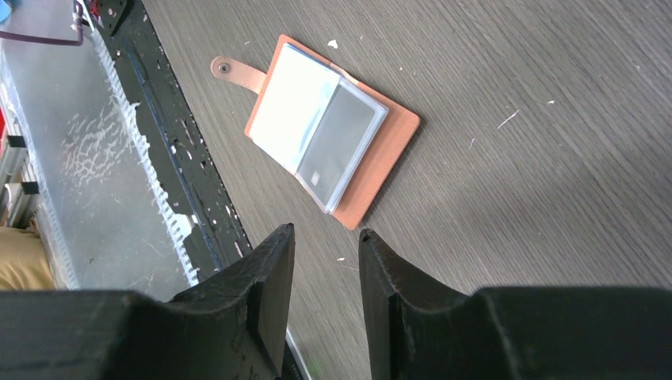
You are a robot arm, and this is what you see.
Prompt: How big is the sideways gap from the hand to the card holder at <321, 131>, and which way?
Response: 0.5 cm to the left

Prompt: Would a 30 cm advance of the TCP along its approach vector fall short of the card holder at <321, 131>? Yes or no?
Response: No

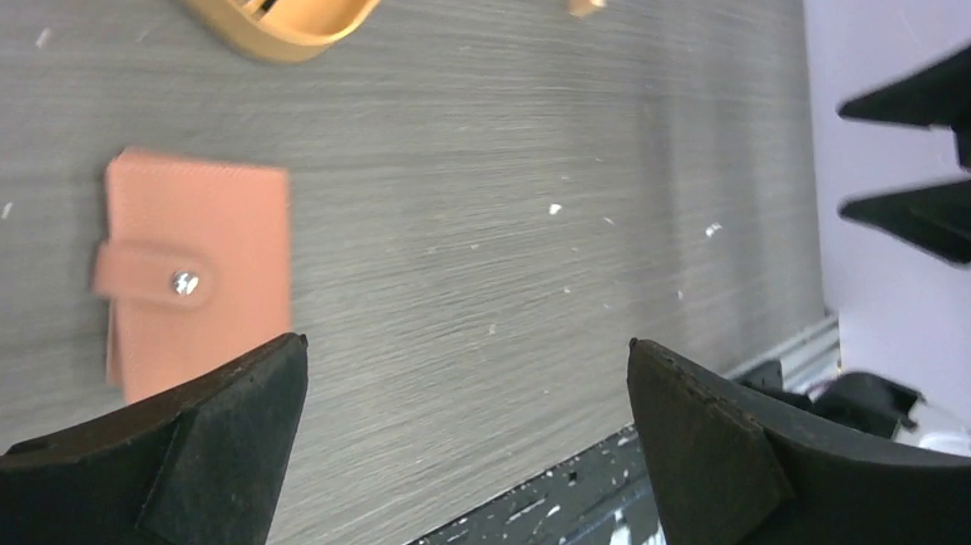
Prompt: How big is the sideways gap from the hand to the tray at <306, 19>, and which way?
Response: 8.2 cm to the left

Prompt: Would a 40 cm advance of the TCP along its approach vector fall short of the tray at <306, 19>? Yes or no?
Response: No

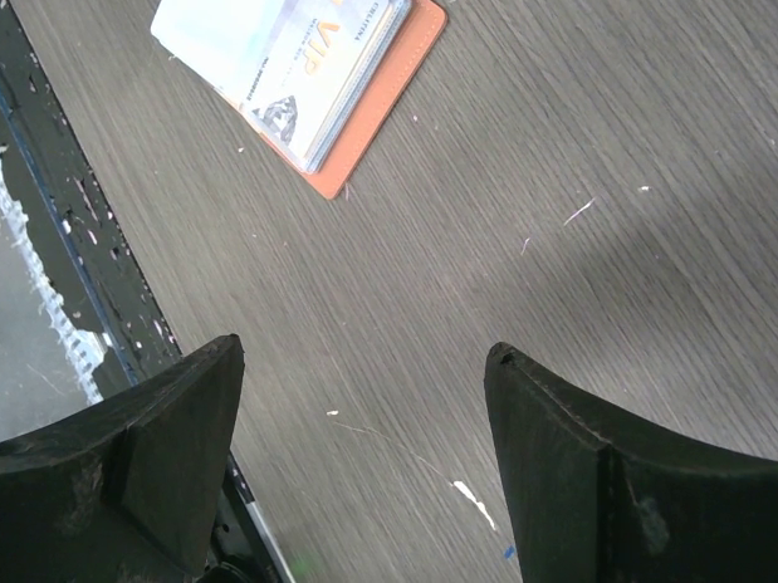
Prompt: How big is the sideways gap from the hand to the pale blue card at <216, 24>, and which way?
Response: 7.9 cm to the left

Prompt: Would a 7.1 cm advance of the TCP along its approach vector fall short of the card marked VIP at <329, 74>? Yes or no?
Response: Yes

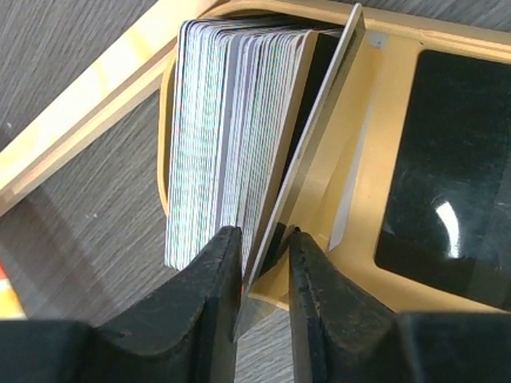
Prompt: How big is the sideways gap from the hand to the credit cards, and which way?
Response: 1.1 cm to the left

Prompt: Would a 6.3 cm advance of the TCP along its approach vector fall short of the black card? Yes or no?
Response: No

